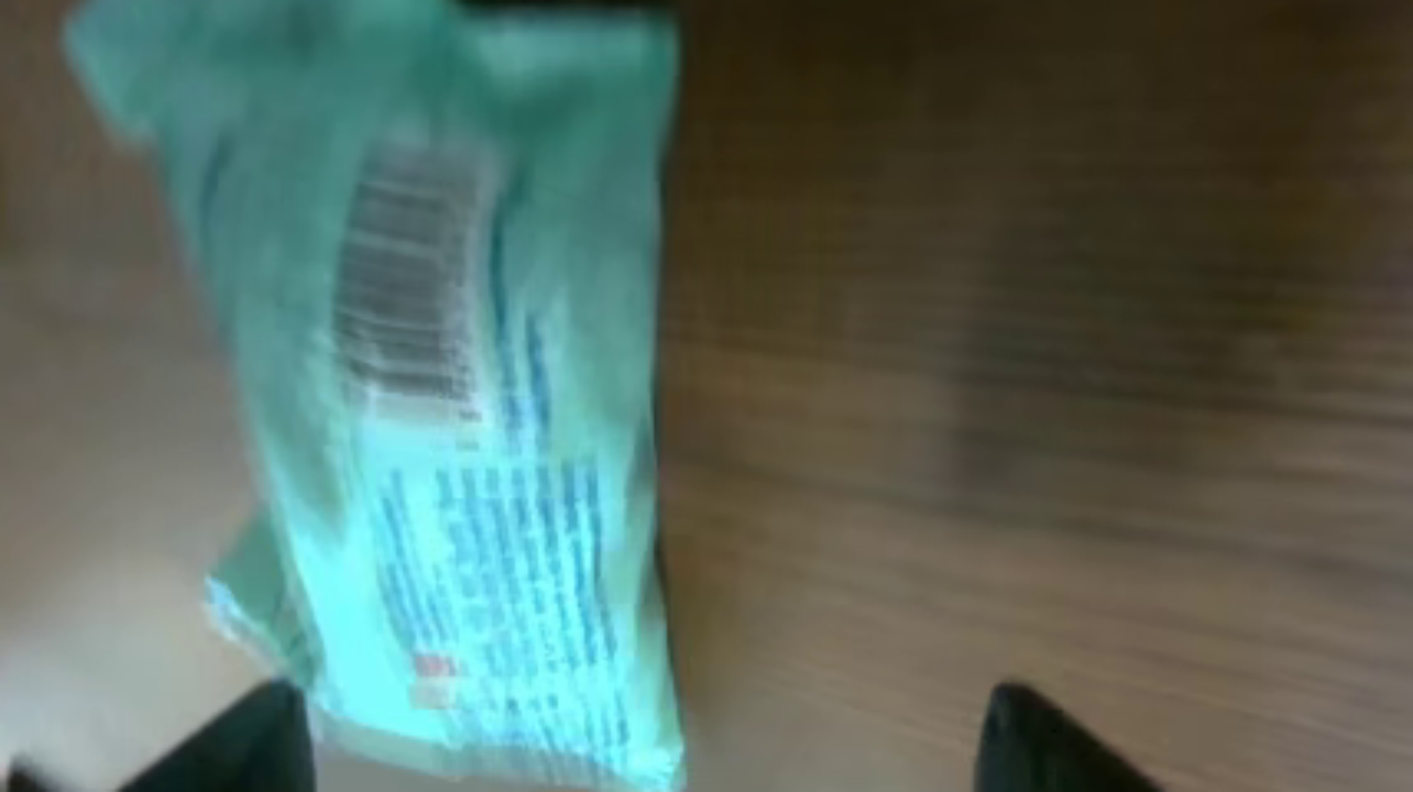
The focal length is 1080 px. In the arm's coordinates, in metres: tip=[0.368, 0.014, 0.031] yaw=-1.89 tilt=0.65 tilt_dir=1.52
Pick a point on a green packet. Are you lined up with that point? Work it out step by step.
Green packet: pixel (401, 140)
Where the gripper would land if it went straight down: (850, 489)
Gap right in the image: about -0.036 m
Gap up in the image: about 0.043 m
Image right, in the arm's axes = (cos(yaw), sin(yaw)) = (cos(-1.89), sin(-1.89)) = (-0.314, -0.949)
Image up, in the arm's axes = (-sin(yaw), cos(yaw)) = (0.949, -0.314)
Move = gap right * image right + gap up * image up = -0.036 * (-0.314, -0.949) + 0.043 * (0.949, -0.314) = (0.052, 0.021) m
Goal = tip + move = (0.368, 0.014) + (0.052, 0.021) = (0.420, 0.035) m
Distance to move = sqrt(0.052^2 + 0.021^2) = 0.056 m
Lined up (within 0.02 m)? 0.056 >= 0.02, so no
